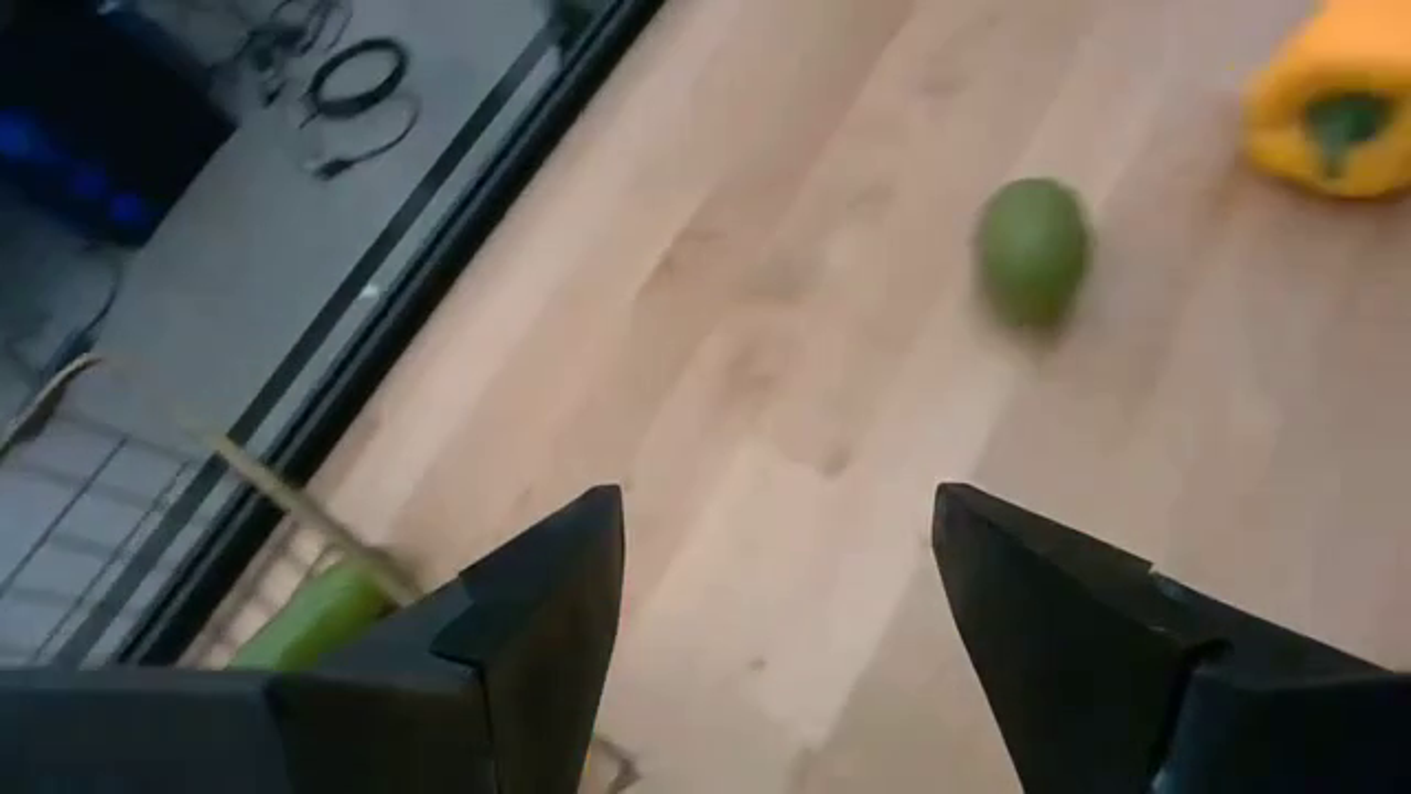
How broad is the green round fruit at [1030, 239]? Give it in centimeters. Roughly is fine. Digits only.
4

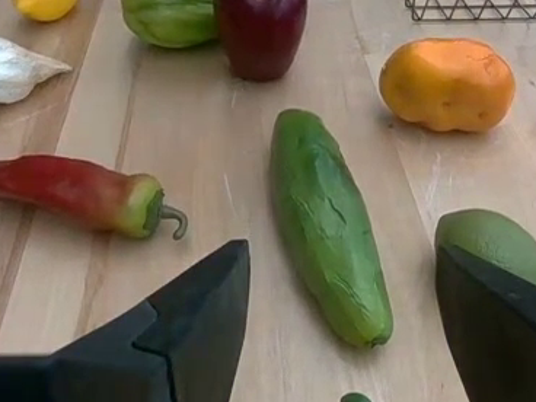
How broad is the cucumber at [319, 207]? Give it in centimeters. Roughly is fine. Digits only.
5

